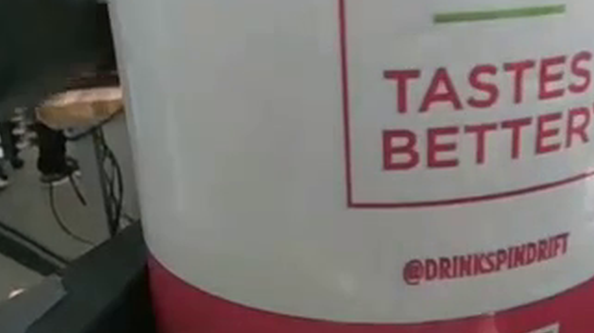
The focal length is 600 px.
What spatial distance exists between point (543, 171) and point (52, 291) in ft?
0.183

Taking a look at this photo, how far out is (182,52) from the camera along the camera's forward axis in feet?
0.196

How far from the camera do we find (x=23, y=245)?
0.590 m

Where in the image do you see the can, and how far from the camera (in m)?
(380, 74), 0.054 m

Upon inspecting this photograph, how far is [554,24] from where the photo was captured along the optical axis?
5.5 cm

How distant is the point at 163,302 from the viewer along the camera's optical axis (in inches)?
2.99

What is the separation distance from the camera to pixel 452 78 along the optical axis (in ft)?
0.179

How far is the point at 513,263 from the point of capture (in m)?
0.061

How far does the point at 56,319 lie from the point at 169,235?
0.014 meters

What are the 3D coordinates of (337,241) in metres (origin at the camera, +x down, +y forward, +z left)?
(0.007, 0.060, -0.004)

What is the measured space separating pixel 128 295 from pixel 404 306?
0.033 m

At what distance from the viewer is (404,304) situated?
6.1cm

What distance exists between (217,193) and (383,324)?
21 mm

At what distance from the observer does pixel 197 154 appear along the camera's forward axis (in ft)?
0.206

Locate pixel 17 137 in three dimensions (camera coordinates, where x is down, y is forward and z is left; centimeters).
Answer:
(-8.4, 173.2, 78.1)
